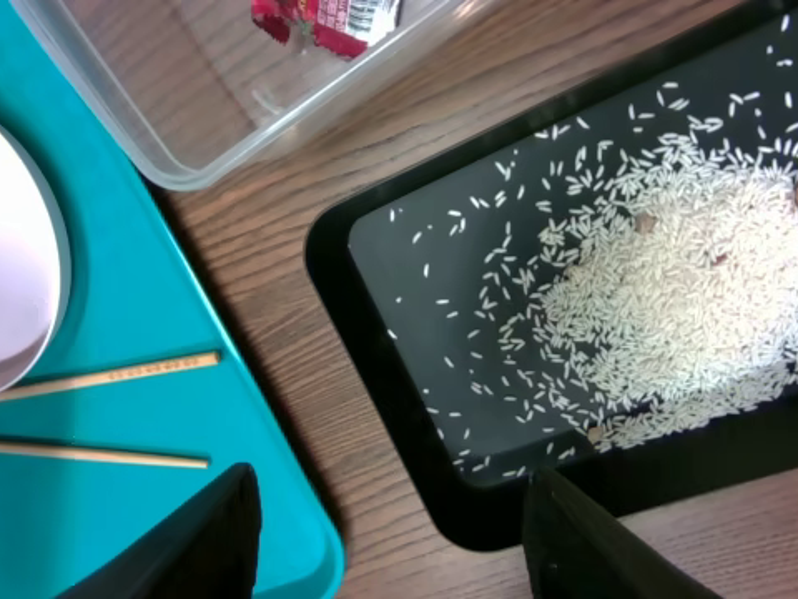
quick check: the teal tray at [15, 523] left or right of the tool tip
left
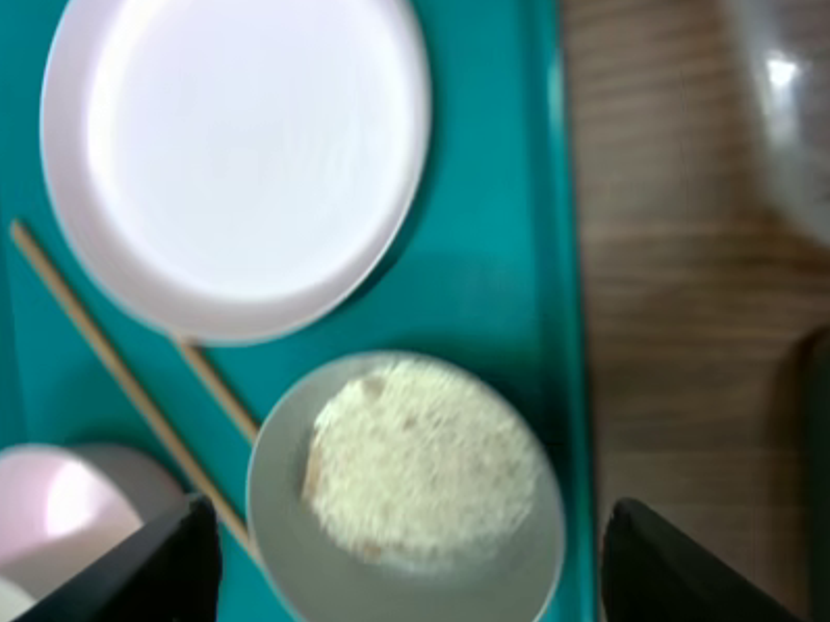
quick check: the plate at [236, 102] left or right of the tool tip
left
